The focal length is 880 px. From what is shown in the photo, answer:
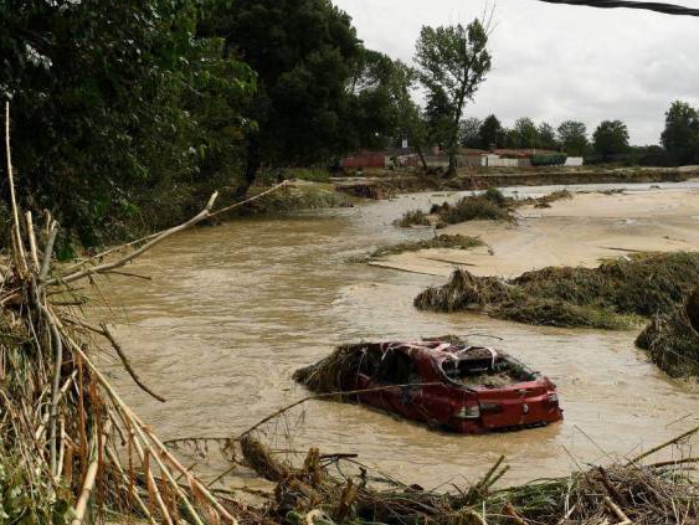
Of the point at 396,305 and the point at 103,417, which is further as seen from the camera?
the point at 396,305

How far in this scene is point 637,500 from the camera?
6.08 metres

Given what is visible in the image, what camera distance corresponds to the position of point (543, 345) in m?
19.1

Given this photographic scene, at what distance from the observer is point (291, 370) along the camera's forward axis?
1620cm

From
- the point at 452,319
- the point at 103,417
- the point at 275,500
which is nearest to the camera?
the point at 103,417

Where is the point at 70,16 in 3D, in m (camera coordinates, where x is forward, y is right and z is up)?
(10.22, -3.20, 2.82)

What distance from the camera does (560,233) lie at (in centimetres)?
3774

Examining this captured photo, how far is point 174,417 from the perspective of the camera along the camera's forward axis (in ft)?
43.5

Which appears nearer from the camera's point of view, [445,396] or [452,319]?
[445,396]

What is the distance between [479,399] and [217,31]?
39.9 m

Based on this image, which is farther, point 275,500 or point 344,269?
point 344,269

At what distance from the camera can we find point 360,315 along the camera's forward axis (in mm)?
22142

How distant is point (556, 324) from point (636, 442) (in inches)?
354

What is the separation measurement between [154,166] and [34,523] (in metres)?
25.1

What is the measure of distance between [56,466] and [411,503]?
3.07 m

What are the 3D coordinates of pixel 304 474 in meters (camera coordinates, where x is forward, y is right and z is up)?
(7.71, -0.39, -1.88)

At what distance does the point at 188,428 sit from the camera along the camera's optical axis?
1259 cm

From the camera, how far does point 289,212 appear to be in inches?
2055

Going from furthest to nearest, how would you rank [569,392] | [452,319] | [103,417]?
1. [452,319]
2. [569,392]
3. [103,417]

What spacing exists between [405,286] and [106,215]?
14.5 m

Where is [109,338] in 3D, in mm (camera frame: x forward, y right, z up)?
(5384, -1464, -464)

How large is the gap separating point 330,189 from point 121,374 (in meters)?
45.7

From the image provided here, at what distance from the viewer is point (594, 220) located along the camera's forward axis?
4176cm
